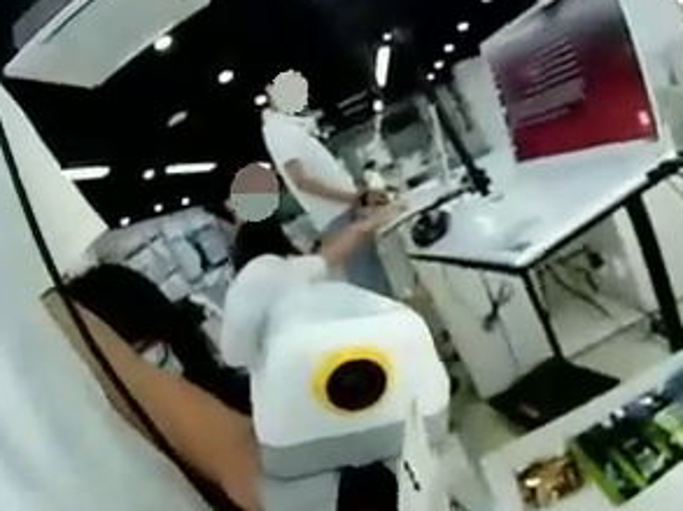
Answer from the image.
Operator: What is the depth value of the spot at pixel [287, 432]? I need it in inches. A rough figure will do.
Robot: Approximately 7 inches.
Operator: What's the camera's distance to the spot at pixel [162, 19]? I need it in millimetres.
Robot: About 2548 millimetres.
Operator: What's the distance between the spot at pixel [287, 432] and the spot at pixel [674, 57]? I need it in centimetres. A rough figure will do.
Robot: Roughly 423 centimetres in a straight line.
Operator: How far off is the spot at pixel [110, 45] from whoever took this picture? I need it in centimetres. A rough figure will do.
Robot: The depth is 248 centimetres.
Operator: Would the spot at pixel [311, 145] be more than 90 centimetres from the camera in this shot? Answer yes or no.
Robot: Yes
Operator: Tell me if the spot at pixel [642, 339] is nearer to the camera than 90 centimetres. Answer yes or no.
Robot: No
